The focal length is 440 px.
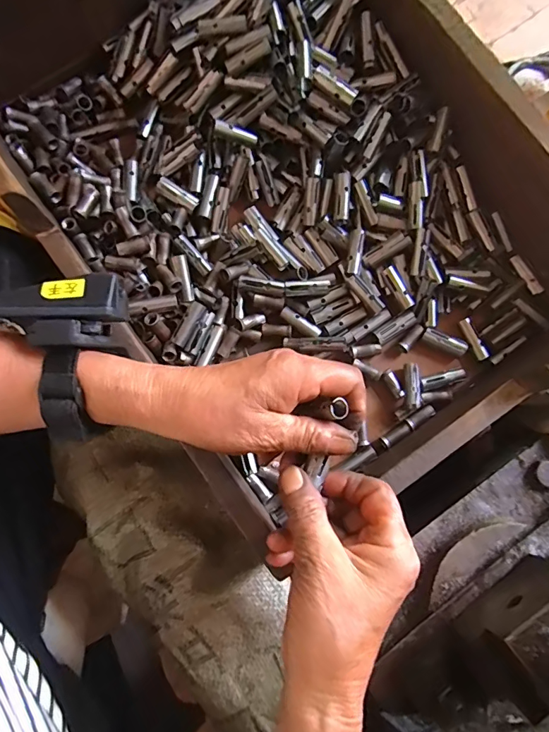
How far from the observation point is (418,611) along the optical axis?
0.987ft

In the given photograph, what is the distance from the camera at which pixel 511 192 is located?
342mm

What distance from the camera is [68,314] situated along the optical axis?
25.0cm

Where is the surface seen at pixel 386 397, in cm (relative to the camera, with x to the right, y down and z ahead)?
(9.3, 2.6, 36.5)

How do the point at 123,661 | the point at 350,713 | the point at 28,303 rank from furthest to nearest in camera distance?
the point at 123,661 → the point at 28,303 → the point at 350,713

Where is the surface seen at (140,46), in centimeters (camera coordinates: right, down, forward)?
(-11.3, -26.8, 36.7)

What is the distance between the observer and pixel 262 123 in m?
0.354

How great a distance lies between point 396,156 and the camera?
35.1 centimetres

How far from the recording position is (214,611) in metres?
0.333

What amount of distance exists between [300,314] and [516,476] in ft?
0.675

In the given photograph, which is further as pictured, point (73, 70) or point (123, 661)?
point (123, 661)

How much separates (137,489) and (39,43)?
364mm

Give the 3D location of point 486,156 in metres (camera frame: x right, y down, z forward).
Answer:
(0.166, -0.164, 0.341)

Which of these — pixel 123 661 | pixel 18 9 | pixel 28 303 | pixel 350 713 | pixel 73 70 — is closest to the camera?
pixel 350 713

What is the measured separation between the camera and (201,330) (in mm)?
347

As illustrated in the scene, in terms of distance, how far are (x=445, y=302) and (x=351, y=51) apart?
0.687 feet

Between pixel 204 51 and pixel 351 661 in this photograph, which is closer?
pixel 351 661

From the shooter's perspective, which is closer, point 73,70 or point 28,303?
point 28,303

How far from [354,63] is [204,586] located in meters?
0.423

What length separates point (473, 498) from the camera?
0.326 metres

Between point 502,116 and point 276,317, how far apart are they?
0.219 meters

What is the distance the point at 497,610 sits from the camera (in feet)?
0.867

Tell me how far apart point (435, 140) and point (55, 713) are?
50.5 cm
